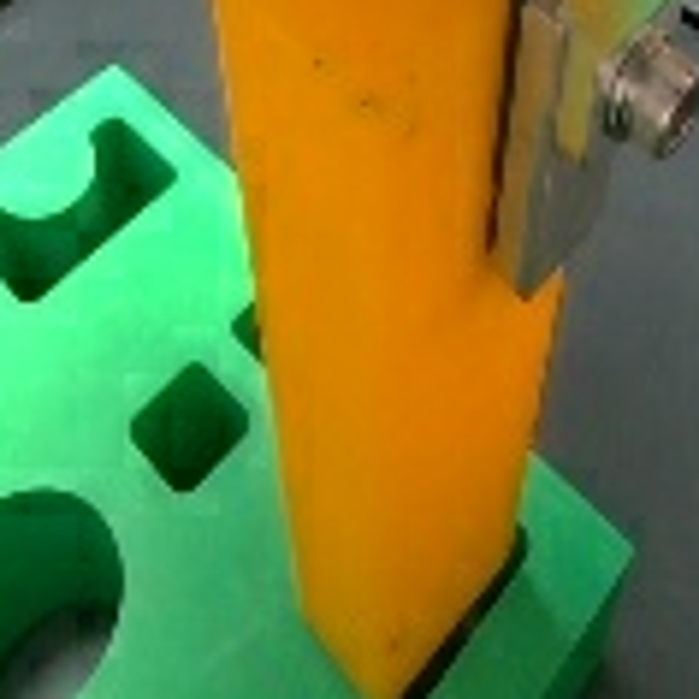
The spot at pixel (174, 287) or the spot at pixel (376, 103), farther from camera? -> The spot at pixel (174, 287)
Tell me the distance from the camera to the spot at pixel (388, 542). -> 17.4 cm
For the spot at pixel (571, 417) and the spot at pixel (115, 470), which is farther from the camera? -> The spot at pixel (571, 417)
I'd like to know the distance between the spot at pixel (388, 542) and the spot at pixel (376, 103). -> 7.9 cm
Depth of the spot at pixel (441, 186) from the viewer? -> 12.8 cm
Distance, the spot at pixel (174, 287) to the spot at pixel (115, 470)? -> 5.3 cm
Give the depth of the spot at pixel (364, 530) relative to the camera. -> 17.2 cm
